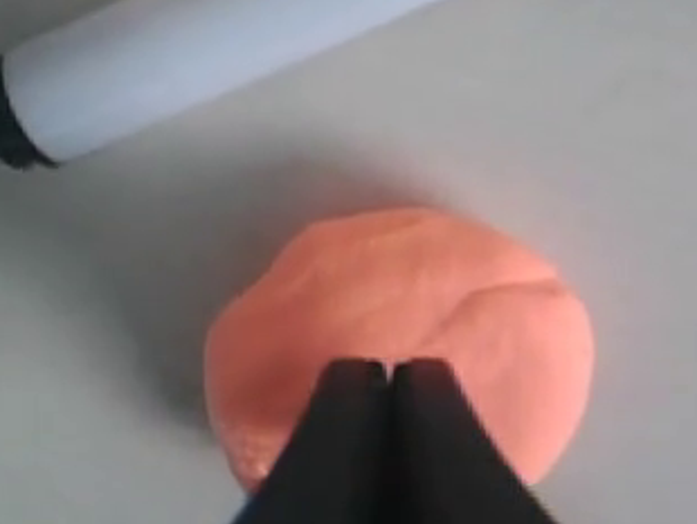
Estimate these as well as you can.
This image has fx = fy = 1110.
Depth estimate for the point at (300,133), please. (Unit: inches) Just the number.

6

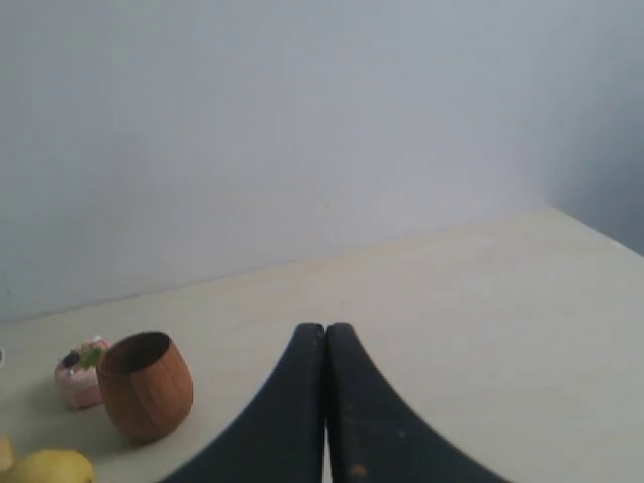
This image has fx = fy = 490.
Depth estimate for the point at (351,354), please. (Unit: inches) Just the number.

4

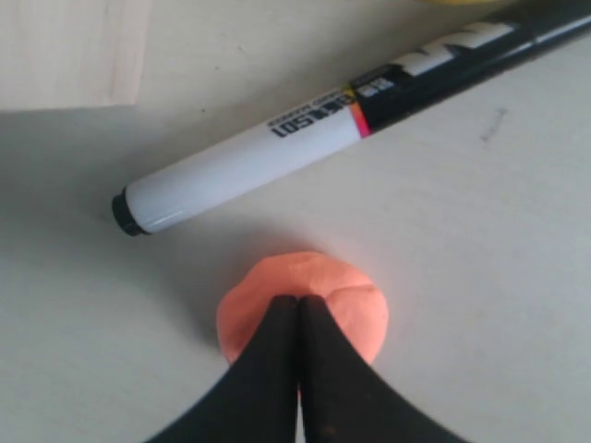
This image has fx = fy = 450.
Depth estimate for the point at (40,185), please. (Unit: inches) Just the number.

5

